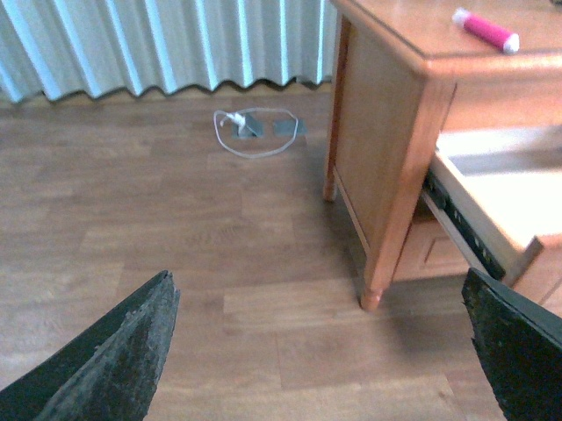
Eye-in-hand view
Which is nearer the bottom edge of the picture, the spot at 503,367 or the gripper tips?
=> the spot at 503,367
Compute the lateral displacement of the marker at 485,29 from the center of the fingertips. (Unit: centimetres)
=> right 22.2
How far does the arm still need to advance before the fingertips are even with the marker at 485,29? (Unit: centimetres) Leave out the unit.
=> 36.7
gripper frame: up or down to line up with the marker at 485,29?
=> up
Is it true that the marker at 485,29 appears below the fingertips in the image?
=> no
